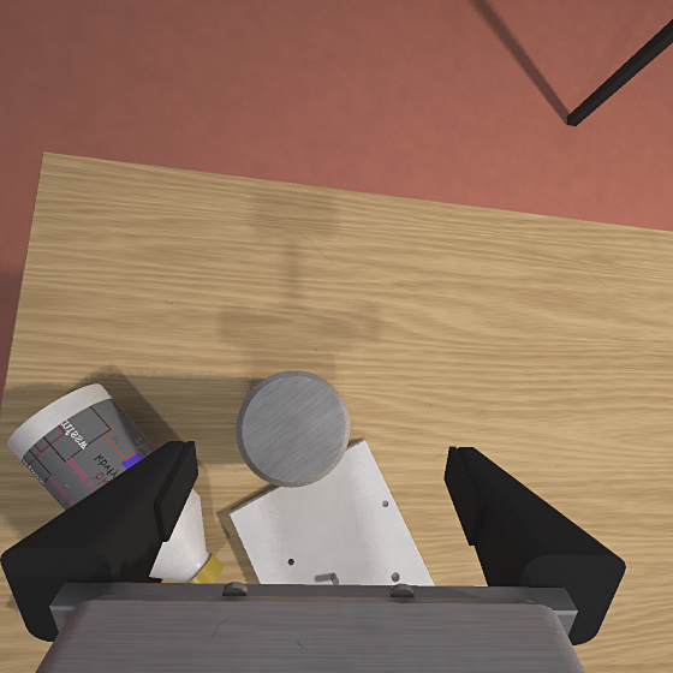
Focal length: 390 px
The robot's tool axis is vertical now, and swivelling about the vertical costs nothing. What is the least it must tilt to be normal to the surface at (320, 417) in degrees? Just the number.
0
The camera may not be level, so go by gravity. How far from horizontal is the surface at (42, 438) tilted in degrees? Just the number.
8
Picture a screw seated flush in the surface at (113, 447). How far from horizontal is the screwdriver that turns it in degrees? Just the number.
51
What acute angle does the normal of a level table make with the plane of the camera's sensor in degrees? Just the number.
75
